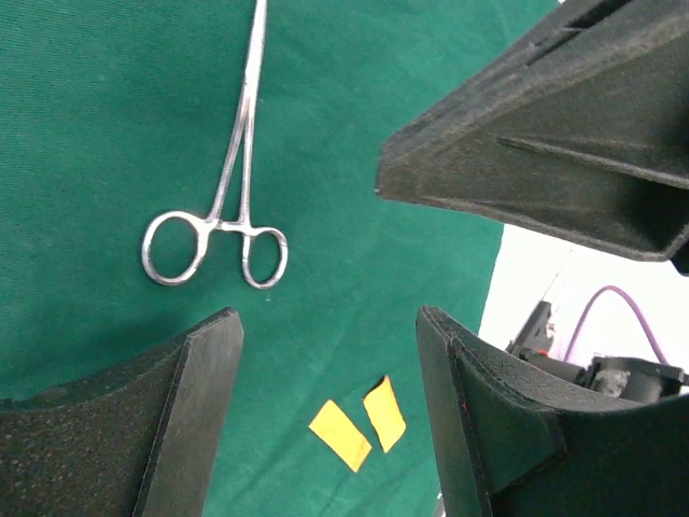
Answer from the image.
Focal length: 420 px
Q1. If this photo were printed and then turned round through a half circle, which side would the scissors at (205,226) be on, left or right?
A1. Right.

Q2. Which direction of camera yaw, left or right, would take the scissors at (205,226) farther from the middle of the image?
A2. Right.

